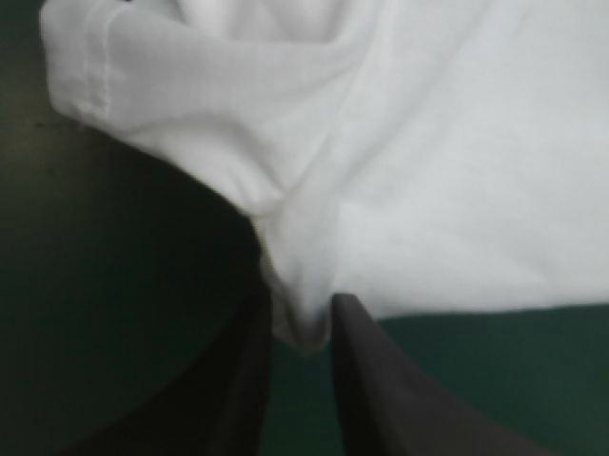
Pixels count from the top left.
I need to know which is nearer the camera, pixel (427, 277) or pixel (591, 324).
pixel (427, 277)
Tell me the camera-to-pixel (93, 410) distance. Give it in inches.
6.0 in
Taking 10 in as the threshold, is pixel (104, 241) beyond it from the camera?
no
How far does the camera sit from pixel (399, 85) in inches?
5.0 in
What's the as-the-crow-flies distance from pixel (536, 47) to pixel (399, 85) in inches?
1.8 in
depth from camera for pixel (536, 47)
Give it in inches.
5.4 in
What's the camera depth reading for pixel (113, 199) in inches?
5.3 in
